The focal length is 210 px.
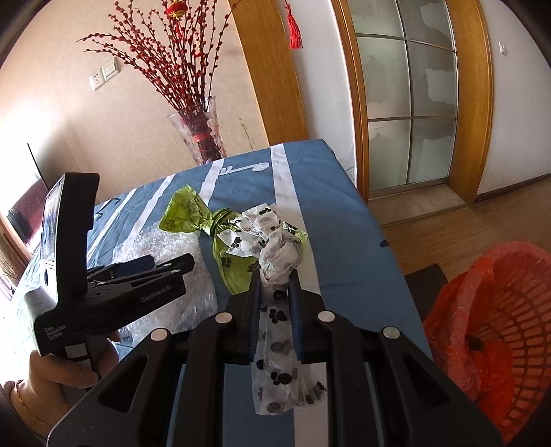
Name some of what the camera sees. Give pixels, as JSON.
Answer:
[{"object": "orange liner", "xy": [496, 330]}, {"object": "wooden-framed glass door", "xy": [410, 103]}]

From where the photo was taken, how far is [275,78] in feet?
2.041

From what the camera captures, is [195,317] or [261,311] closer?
[261,311]

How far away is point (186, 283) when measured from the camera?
0.607 ft

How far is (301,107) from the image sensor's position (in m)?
0.700

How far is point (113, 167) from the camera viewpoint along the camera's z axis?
0.802m

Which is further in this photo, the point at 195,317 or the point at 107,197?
the point at 107,197

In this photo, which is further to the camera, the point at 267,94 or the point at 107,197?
the point at 107,197

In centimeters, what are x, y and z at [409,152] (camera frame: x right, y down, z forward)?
(88.4, -46.9, 114.1)

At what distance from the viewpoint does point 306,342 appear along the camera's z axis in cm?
6.6

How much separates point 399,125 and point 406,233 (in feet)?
2.155

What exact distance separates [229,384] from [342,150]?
896 mm

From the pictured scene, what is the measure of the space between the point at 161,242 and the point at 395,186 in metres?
1.491

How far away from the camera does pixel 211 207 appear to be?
30.3 centimetres

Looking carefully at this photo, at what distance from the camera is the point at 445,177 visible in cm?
125.0

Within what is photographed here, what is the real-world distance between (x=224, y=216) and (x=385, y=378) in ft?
0.724

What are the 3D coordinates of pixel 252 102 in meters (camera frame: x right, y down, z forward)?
(-0.083, -0.449, 0.697)

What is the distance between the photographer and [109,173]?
81.6 centimetres
